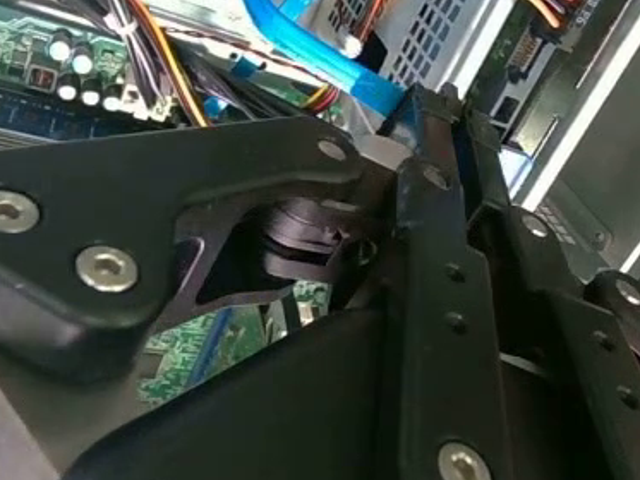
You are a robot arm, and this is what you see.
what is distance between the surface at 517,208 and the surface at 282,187 roughly 54 mm
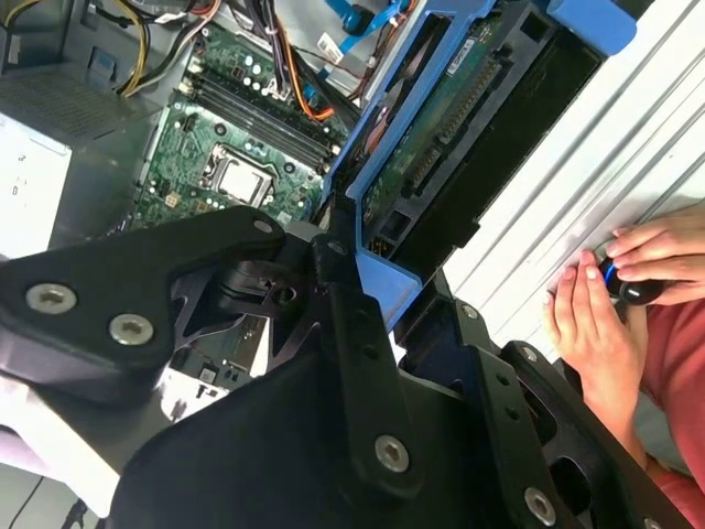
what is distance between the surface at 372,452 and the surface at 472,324 roughly 69 mm
